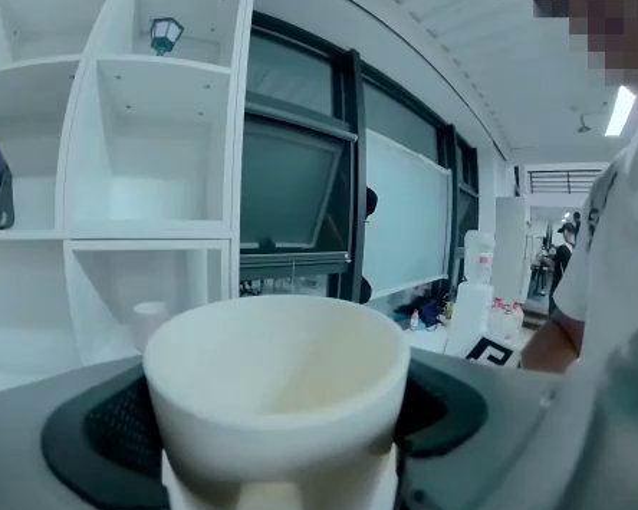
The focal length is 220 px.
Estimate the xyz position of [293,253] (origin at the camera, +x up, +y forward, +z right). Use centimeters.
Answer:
(0.8, 116.4, -13.3)

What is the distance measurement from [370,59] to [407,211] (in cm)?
127.6

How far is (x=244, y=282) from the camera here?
1099mm

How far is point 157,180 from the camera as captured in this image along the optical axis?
0.441m

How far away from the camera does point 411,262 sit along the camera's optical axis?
79.74 inches

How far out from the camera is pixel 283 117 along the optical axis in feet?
3.258

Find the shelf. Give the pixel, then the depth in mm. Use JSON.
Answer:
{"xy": [91, 249], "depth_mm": 221}

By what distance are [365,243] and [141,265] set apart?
1.402m

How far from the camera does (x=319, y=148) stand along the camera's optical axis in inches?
51.52

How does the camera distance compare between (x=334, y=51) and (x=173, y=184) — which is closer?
(x=173, y=184)

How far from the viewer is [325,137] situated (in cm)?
124.6

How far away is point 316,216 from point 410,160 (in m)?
1.132

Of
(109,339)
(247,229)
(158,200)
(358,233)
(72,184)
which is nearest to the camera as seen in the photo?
(72,184)

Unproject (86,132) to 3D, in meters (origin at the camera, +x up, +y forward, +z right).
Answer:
(0.219, 0.207, -0.388)

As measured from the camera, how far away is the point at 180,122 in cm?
45.1

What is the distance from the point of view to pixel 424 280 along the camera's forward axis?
2221mm

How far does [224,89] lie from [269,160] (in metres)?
0.820

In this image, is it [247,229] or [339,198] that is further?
[339,198]
